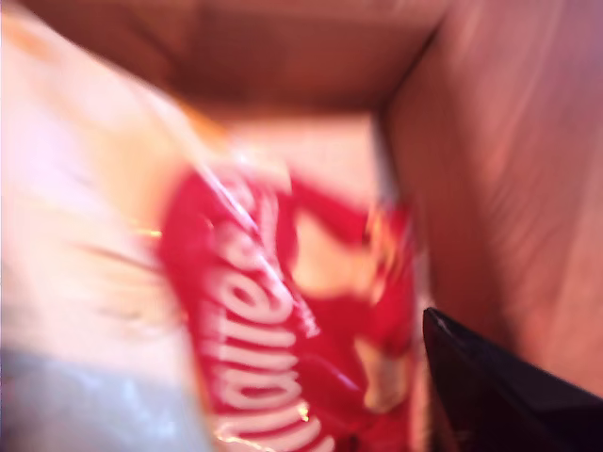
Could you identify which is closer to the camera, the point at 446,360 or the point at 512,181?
the point at 446,360

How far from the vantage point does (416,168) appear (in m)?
0.21

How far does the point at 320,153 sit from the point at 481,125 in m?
0.09

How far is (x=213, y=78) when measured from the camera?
0.592ft

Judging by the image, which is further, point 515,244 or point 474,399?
point 515,244

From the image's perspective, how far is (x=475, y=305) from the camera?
0.638 feet

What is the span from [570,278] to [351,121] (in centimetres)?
13.3

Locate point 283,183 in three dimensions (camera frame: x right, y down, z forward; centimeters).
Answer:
(-1.1, -2.2, 19.3)

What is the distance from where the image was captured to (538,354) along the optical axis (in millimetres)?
196

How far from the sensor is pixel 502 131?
23.2cm

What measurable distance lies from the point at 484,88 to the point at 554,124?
0.04 metres

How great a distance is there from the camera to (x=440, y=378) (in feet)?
0.38

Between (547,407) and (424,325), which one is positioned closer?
(547,407)

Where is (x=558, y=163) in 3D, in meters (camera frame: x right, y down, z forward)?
(0.136, -0.037, 0.233)

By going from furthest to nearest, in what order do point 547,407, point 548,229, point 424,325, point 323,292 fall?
point 548,229, point 323,292, point 424,325, point 547,407

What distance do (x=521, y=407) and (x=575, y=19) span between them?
0.29 m

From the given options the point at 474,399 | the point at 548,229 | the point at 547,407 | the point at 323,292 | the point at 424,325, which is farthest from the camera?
the point at 548,229

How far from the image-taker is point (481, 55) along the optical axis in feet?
0.81

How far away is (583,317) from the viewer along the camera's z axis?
0.679 ft

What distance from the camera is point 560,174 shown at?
23.1cm

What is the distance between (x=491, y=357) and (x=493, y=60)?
0.21 metres

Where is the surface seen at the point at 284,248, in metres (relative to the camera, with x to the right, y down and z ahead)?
(-0.010, 0.007, 0.182)

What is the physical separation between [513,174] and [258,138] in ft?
0.44
